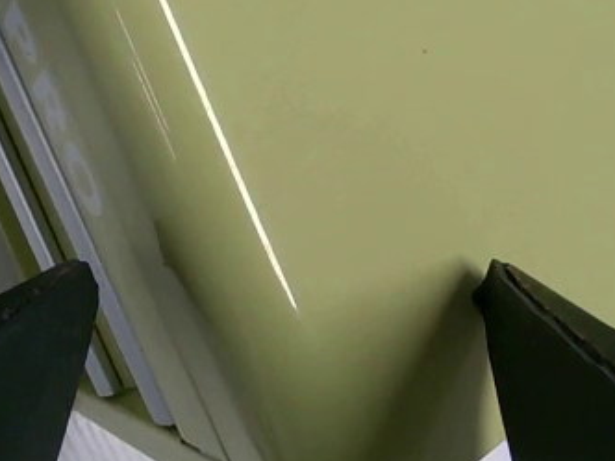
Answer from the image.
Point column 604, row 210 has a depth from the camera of 172 mm.
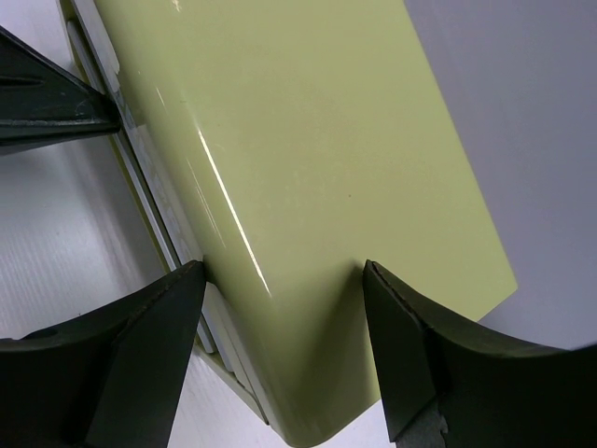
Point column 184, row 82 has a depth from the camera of 132 mm.
